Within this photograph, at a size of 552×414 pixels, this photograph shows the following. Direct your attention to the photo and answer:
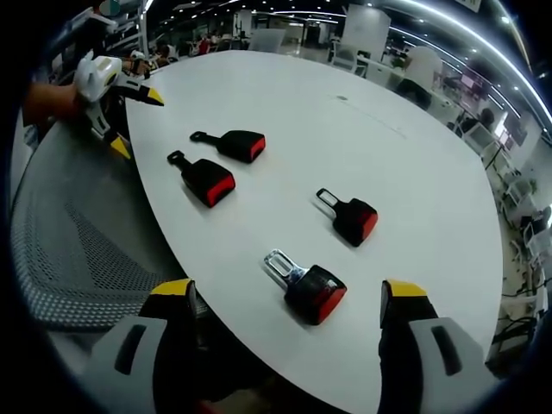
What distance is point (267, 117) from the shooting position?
16.15 inches

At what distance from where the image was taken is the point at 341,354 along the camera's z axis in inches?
5.53

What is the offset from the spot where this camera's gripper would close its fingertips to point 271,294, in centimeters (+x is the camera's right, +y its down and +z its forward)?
(-1.4, 3.1, 5.4)

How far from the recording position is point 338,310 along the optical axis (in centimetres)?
17.3

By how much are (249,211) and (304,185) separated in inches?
3.71

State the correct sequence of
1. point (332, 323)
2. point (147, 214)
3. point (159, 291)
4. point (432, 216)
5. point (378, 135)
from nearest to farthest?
point (159, 291)
point (332, 323)
point (147, 214)
point (432, 216)
point (378, 135)

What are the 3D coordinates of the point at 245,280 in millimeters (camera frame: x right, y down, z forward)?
(-38, 80, 185)

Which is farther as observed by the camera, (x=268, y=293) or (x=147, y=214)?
(x=147, y=214)

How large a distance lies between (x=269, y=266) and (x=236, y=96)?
0.517 meters

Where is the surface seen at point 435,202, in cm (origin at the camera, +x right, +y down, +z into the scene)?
(35.0, -1.1, 30.5)

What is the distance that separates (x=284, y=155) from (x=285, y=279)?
215mm

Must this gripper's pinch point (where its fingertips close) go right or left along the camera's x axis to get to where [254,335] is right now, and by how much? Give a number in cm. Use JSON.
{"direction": "left", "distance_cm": 3.0}

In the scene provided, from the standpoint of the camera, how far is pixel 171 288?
0.089 metres

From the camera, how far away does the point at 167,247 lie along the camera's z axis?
200mm

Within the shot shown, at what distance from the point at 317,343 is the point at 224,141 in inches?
12.71

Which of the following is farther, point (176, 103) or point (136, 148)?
point (176, 103)

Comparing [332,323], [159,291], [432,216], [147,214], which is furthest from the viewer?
[432,216]

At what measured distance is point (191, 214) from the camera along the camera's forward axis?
8.97 inches

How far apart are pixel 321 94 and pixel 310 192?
0.484m

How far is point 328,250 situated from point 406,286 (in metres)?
0.133

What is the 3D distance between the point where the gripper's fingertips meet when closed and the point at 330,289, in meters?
0.062

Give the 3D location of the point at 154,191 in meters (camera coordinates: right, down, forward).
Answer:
(-0.201, -0.025, 0.242)

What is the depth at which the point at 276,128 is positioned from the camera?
1.250 feet

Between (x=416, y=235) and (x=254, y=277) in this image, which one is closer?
(x=254, y=277)

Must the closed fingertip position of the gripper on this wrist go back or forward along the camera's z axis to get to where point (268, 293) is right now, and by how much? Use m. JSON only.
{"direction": "forward", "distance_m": 0.054}

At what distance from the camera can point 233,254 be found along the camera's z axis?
7.97 inches

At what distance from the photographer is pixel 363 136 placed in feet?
1.365
